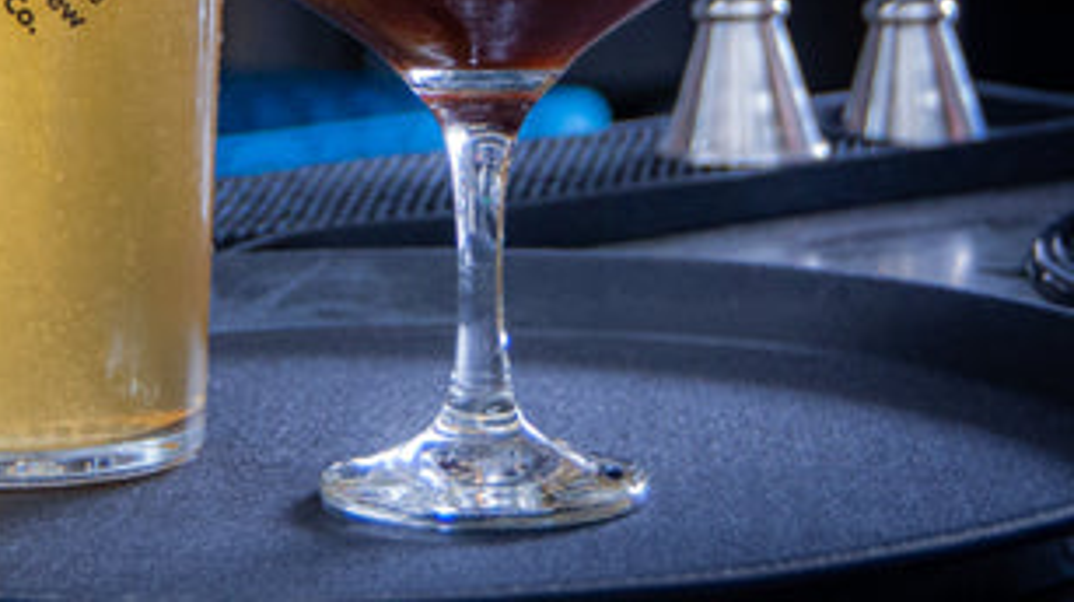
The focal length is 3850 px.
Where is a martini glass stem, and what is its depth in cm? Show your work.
Pixel: (481, 386)
Endpoints: (477, 71), (481, 526)
Span in pixels = √((481 - 477)² + (526 - 71)²) = 455 px
Physical span ≈ 8.6 cm
Distance from the camera = focal length × physical span / span in pixels = 3850 × 8.6 / 455 = 72.8 cm
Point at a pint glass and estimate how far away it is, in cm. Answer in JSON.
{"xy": [22, 64], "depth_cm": 73.1}
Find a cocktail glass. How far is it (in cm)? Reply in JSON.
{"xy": [477, 54], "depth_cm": 75.7}
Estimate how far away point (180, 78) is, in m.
0.75
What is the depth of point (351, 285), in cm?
85.0
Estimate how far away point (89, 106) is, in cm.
73.5
